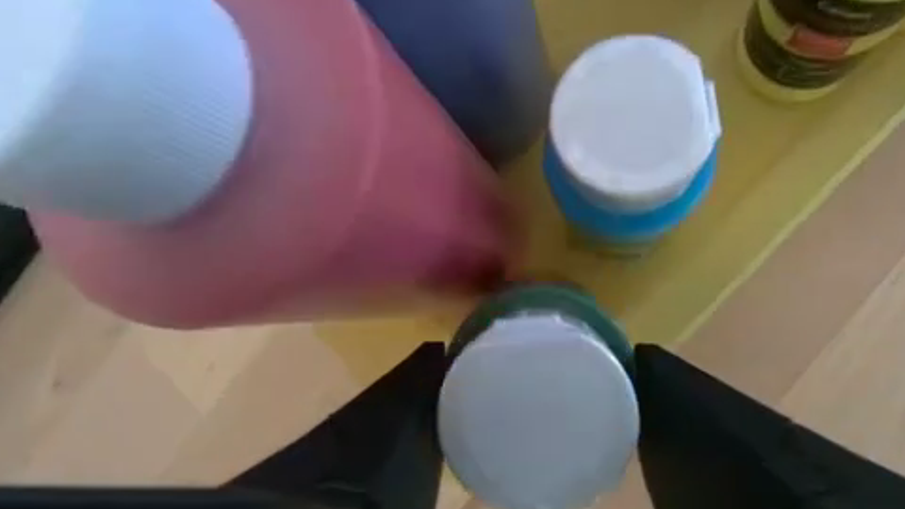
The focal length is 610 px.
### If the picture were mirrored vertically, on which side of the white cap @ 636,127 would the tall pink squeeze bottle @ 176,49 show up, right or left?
left

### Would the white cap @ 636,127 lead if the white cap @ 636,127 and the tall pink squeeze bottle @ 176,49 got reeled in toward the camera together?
no

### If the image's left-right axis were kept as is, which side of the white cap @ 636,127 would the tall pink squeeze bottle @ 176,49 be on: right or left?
left

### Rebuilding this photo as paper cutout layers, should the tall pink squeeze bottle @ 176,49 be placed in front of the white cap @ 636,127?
yes

